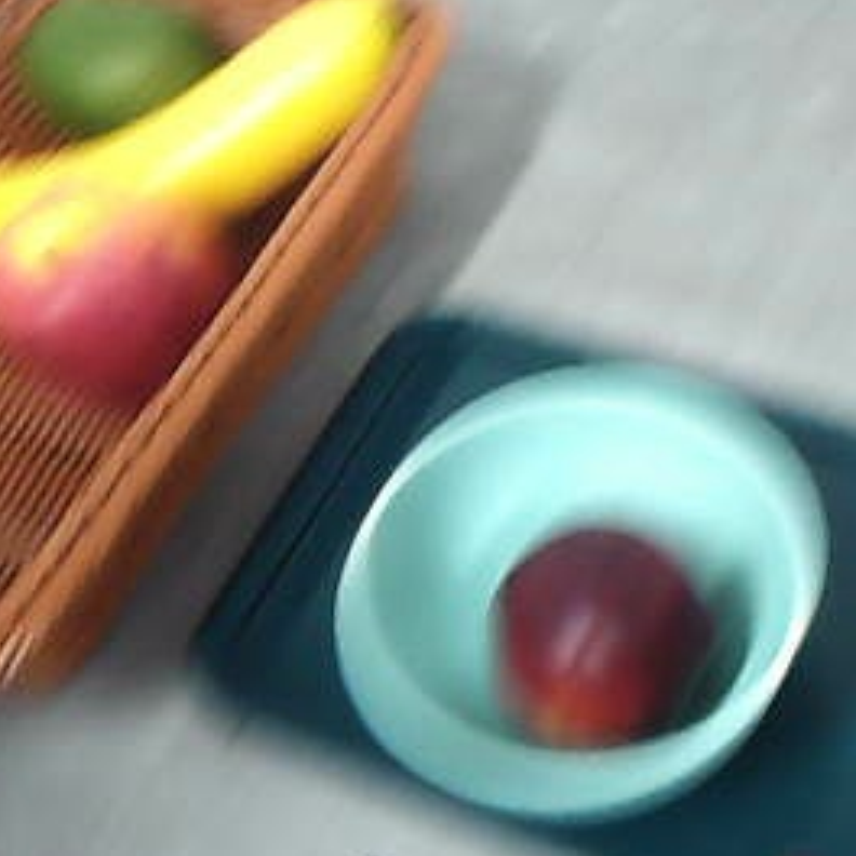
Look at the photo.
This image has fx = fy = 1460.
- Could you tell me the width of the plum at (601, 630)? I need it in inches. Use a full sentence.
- The breadth of the plum at (601, 630) is about 2.2 inches.
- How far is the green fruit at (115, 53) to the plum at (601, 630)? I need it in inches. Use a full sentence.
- From the green fruit at (115, 53) to the plum at (601, 630) it is 11.5 inches.
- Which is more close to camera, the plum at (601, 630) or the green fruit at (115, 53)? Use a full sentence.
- Between the plum at (601, 630) and the green fruit at (115, 53), the one that comes first in depth is the plum.
